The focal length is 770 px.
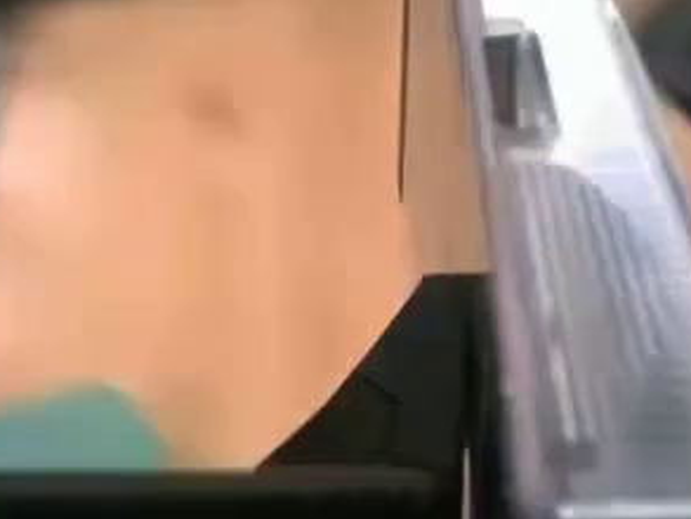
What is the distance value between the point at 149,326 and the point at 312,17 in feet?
0.943

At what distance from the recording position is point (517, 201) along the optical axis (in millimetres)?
74

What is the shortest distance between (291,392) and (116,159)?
251 mm

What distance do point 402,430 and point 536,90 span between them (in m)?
0.041

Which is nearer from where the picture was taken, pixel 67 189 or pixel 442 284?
pixel 442 284

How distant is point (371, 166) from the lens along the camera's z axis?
0.530 m

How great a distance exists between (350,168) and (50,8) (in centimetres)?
37.8

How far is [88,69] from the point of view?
0.657 meters

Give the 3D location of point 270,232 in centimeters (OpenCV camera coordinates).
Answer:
(-5.0, -1.9, 52.3)

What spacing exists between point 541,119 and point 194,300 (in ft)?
1.473

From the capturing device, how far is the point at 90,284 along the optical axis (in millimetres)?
537

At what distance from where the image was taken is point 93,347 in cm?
51.1

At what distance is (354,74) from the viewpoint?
578mm

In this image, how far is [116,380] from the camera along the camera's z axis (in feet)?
1.622

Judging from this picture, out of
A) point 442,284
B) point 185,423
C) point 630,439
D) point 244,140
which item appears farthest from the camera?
point 244,140

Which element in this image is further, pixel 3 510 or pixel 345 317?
pixel 345 317

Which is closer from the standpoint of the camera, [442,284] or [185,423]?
[442,284]

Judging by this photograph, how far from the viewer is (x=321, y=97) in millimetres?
574

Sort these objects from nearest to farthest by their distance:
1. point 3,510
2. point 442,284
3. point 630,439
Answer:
point 3,510 < point 630,439 < point 442,284

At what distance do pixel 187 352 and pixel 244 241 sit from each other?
0.083 metres

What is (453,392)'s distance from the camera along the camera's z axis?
0.073m

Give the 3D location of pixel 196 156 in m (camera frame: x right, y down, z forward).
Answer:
(-0.111, -0.078, 0.574)

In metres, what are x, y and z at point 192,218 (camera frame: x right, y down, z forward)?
(-0.108, -0.030, 0.546)
